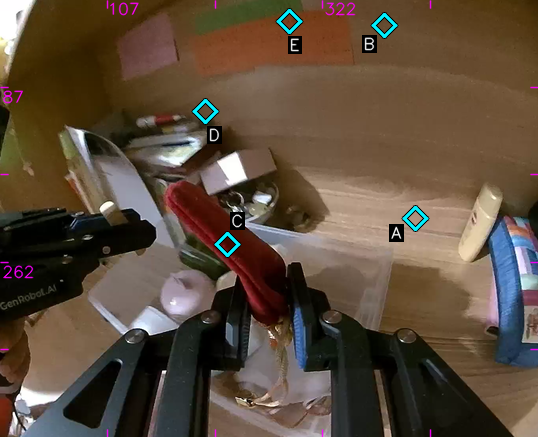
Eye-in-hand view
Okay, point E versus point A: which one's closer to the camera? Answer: point E
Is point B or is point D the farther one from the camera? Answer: point D
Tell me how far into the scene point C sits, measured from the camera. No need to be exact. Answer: 85 mm
